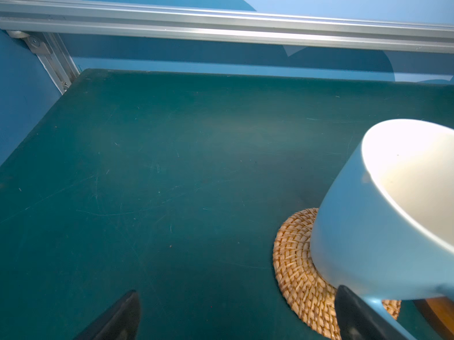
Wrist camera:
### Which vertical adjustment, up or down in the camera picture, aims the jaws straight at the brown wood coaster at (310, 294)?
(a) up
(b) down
b

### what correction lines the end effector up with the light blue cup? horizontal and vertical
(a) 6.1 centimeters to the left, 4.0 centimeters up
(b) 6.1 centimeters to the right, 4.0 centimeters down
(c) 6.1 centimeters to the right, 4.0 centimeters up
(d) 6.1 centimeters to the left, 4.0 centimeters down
c

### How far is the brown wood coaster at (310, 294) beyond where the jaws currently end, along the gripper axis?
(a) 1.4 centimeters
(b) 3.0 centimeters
b

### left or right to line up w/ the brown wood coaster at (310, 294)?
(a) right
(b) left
a

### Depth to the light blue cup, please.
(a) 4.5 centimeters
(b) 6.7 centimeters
b

